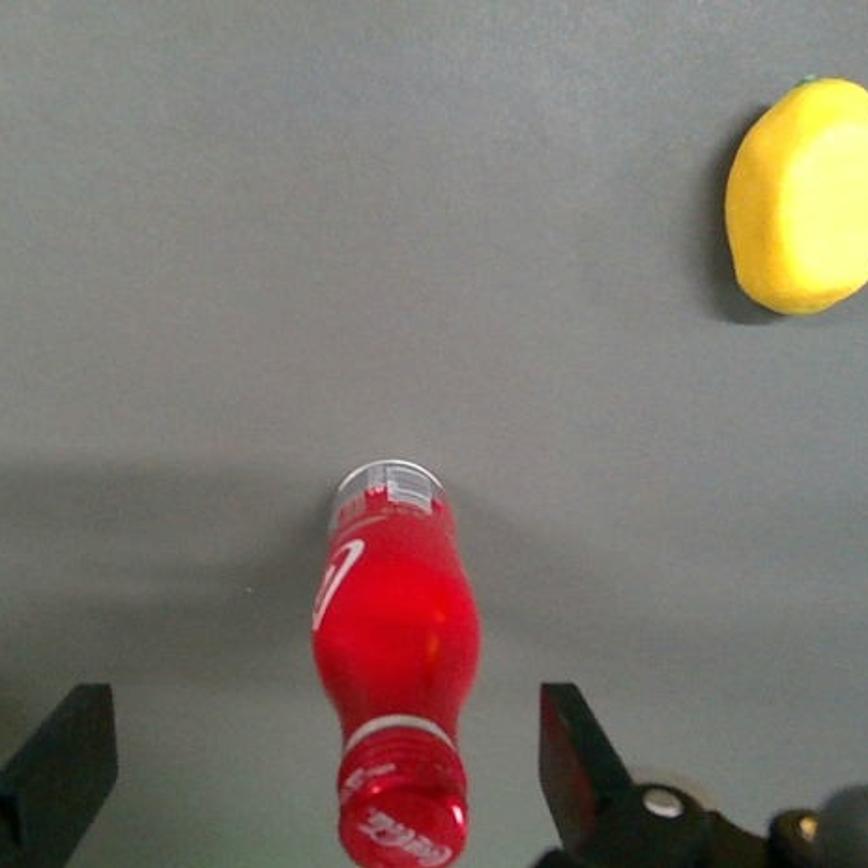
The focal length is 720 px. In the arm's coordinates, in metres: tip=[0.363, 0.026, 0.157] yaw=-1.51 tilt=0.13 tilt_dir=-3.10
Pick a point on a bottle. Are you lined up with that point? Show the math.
Bottle: at (395, 629)
Where the gripper would land: (329, 598)
Error right in the picture ≈ 0.018 m
Error up in the picture ≈ 0.000 m
Picture right, in the arm's axes = (cos(yaw), sin(yaw)) = (cos(-1.51), sin(-1.51)) = (0.061, -0.998)
Picture up, in the arm's axes = (-sin(yaw), cos(yaw)) = (0.998, 0.061)
Move = error right × picture right + error up × picture up = 0.018 × (0.061, -0.998) + 0.000 × (0.998, 0.061) = (0.001, -0.018) m
Target = tip + move = (0.363, 0.026) + (0.001, -0.018) = (0.364, 0.008) m
Distance to move = √(0.001² + (-0.018)²) = 0.018 m
Lined up (within 0.02 m)? 0.018 < 0.02, so yes
